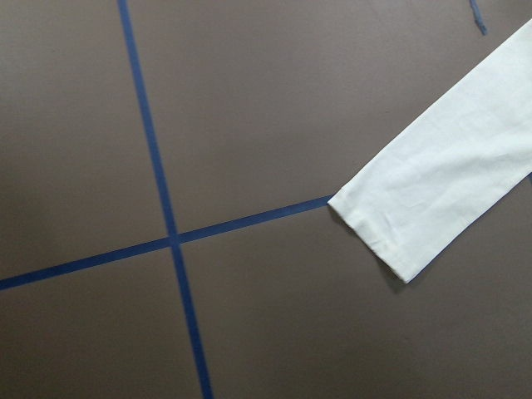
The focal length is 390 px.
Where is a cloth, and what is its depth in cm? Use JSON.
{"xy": [464, 153], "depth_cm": 42.2}
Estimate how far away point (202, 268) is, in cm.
38.4
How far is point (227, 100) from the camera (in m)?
0.41
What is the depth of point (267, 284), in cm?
38.7
